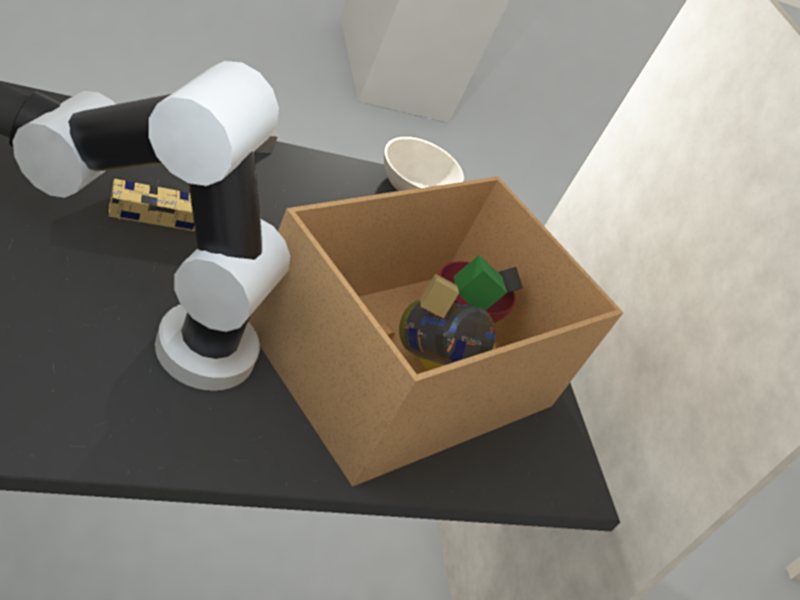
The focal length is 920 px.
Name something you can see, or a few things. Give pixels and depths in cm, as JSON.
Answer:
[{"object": "jar", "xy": [446, 333], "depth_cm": 124.3}, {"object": "block", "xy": [439, 296], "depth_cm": 123.6}]

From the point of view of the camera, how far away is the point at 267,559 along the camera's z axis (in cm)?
199.1

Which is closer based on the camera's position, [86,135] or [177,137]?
[177,137]

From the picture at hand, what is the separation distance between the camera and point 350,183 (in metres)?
1.672

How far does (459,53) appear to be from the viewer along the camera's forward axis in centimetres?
336.7

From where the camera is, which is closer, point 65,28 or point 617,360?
point 617,360

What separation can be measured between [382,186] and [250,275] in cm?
63.5

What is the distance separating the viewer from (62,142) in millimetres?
1161

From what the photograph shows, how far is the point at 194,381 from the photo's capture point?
1206mm

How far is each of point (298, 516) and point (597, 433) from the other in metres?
0.769

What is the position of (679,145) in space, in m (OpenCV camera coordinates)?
(0.477, -0.263, 1.572)

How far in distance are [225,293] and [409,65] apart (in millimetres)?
2426

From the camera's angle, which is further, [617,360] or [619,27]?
[619,27]

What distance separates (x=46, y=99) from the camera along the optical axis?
120.1cm

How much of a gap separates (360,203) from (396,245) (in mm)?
156

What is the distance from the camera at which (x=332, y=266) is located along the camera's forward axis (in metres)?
1.149

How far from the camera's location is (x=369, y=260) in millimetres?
1397

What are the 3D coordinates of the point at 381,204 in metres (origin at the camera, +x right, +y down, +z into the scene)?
(-0.026, -0.135, 1.302)
